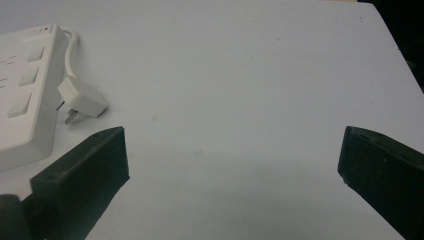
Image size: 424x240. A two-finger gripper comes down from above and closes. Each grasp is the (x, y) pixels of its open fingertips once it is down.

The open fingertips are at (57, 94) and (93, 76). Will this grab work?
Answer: No

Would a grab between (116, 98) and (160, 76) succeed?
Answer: No

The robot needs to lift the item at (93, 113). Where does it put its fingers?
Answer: [[62, 117], [111, 91]]

